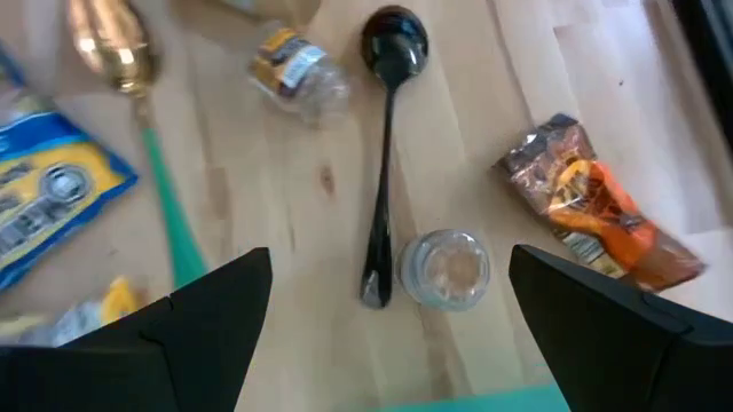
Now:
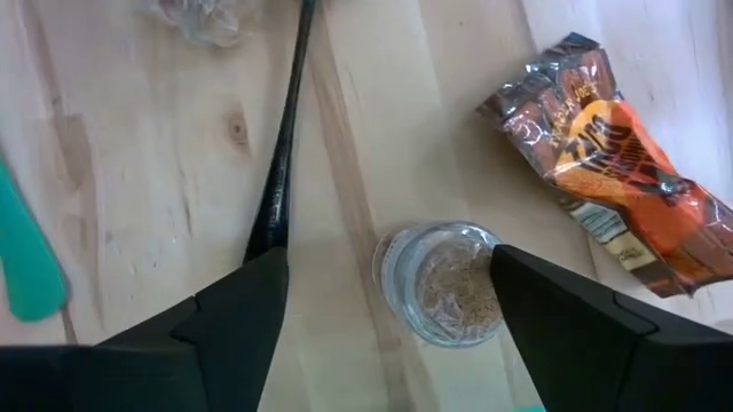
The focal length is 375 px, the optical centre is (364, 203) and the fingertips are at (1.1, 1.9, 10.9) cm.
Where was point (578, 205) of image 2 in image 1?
[567, 234]
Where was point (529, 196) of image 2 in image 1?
[531, 228]
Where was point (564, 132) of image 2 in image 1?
[554, 182]
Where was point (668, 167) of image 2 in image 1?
[630, 208]
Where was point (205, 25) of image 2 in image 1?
[317, 112]
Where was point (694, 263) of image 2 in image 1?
[651, 275]
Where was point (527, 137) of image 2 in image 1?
[527, 186]
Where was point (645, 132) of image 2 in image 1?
[614, 183]
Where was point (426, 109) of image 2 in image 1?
[456, 165]
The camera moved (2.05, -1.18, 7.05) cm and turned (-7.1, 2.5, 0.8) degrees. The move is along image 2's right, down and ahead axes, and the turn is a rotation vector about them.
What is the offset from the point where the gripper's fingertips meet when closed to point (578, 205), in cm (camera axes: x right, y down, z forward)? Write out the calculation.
Match in image 1: (567, 234)
Lens distortion: small
Corrected for the turn = (567, 234) rotated by (7.1, -2.5, -0.8) degrees = (546, 185)
Disparity in x = 546 - 578 = -32 px
Pixels from centre = 546 - 364 = 182 px
Depth = (focal length * move right - pixels from centre * move ahead) / disparity = (375 * 2.05 - 182 * 7.05) / (-32) = (768.75 - 1283.1) / (-32) = -514.35 / (-32) = 16.1 cm
Right of the camera = (x - centre x) * depth / focal length = (578 - 364) * 16.1 / 375 = 9.2 cm
Down from the camera = (y - centre y) * depth / focal length = (205 - 203) * 16.1 / 375 = 0.1 cm
From the fingertips = (right, down, depth) - fingertips = (9.2, 0.1, 16.1) - (1.1, 1.9, 10.9) = (8.1, -1.8, 5.2) cm
Between the fingers? no
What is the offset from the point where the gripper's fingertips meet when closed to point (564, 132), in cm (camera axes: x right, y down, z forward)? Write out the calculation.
Match in image 1: (554, 182)
Lens distortion: small
Corrected for the turn = (554, 182) rotated by (7.1, -2.5, -0.8) degrees = (536, 133)
Disparity in x = 536 - 564 = -28 px
Pixels from centre = 536 - 364 = 172 px
Depth = (focal length * move right - pixels from centre * move ahead) / disparity = (375 * 2.05 - 172 * 7.05) / (-28) = (768.75 - 1212.6) / (-28) = -443.85 / (-28) = 15.9 cm
Right of the camera = (x - centre x) * depth / focal length = (564 - 364) * 15.9 / 375 = 8.5 cm
Down from the camera = (y - centre y) * depth / focal length = (132 - 203) * 15.9 / 375 = -3.0 cm
From the fingertips = (right, down, depth) - fingertips = (8.5, -3.0, 15.9) - (1.1, 1.9, 10.9) = (7.4, -4.9, 5.0) cm
Between the fingers? no
